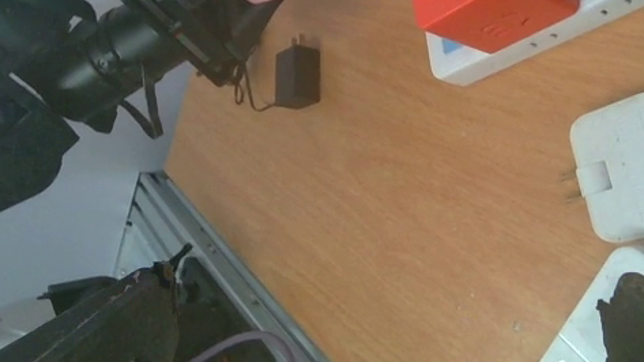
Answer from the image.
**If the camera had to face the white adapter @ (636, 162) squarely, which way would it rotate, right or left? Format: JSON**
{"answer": "right"}

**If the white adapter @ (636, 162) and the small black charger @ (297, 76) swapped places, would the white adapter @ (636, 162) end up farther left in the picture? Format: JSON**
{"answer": "yes"}

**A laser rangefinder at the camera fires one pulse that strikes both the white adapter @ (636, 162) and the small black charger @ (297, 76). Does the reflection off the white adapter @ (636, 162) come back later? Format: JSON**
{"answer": "no"}

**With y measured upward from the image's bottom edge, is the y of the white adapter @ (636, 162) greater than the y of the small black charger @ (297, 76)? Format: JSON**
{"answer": "no"}

